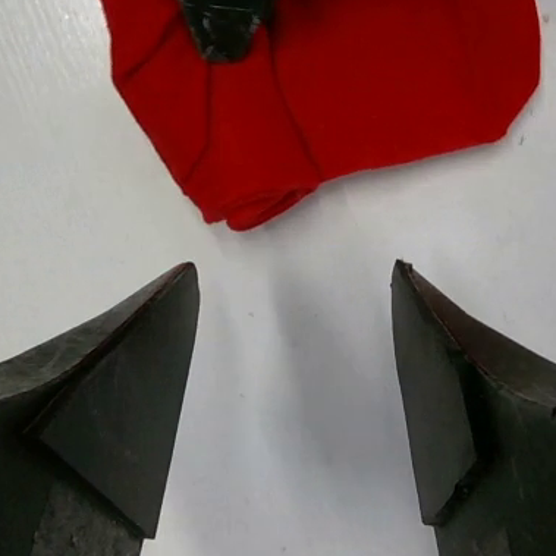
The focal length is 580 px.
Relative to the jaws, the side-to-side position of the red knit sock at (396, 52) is 31 millimeters right.
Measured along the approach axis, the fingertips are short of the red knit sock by 72 millimeters.
